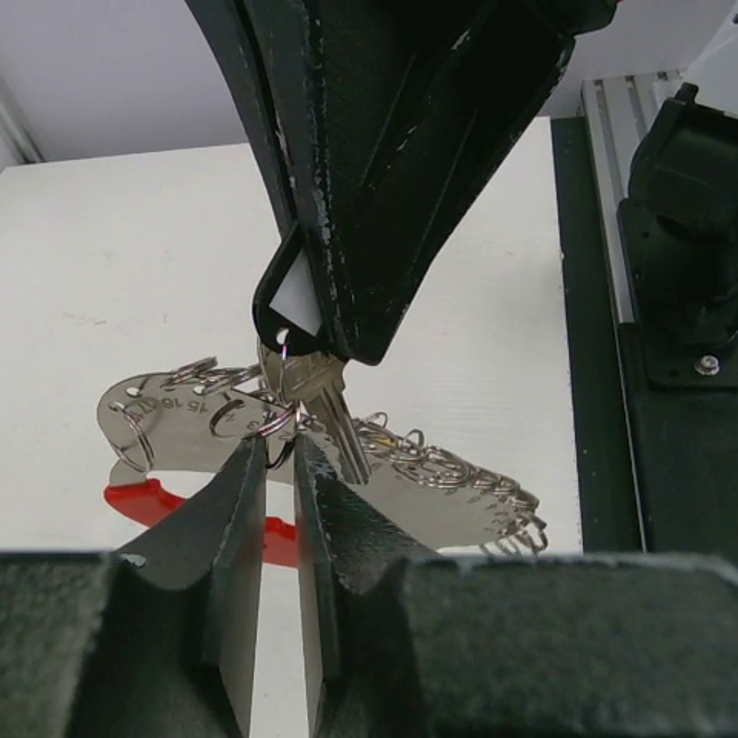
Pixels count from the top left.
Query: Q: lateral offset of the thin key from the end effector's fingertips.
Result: Right 0.7 centimeters.
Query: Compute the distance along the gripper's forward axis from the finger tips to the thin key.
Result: 0.9 centimeters.
